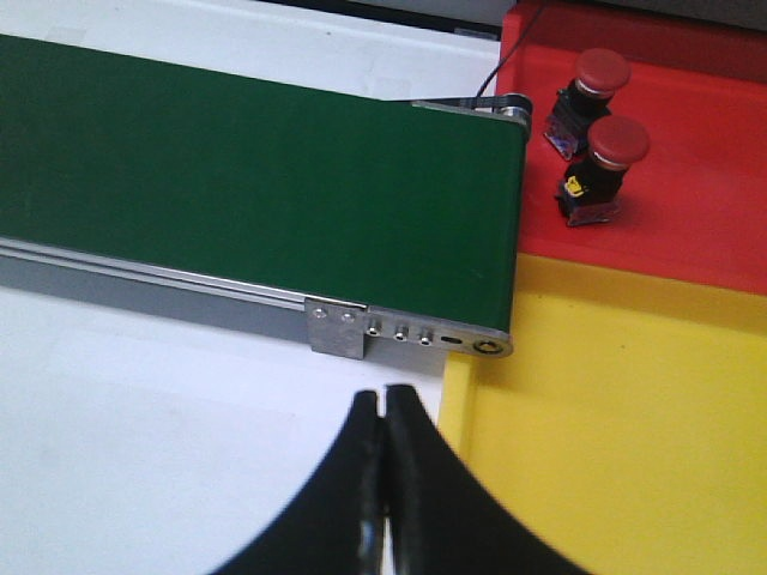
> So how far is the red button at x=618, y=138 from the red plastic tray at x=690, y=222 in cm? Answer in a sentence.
My estimate is 11.2 cm.
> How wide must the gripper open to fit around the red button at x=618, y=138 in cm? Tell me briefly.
Looks like 3.6 cm.
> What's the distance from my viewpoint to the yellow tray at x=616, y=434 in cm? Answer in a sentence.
The depth is 35.6 cm.
